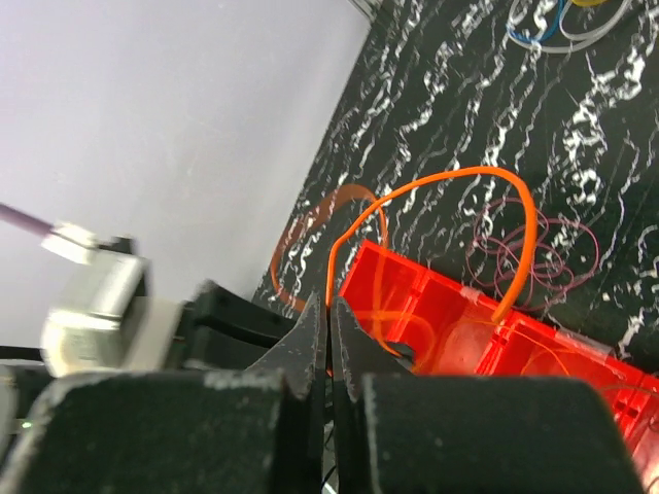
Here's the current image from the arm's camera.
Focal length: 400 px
The distance from the camera to the spot at pixel x=623, y=277 minus the distance to the spot at pixel x=160, y=413 comes out to 0.397 m.
The spot at pixel x=303, y=62 has a depth from the camera of 0.845 m.
From the spot at pixel x=522, y=116 to the spot at pixel x=623, y=277 it is 0.255 m.
In the real scene, the spot at pixel x=160, y=413 and the spot at pixel x=43, y=81 are separated by 0.762 m, point to point.
Seen from the camera, of the spot at pixel x=43, y=81 and the spot at pixel x=137, y=365 the further one is the spot at pixel x=43, y=81.
The estimated depth of the spot at pixel x=77, y=78 from the camera is 0.627 m.
From where the picture was taken, the spot at pixel x=522, y=116 is about 0.557 m away.
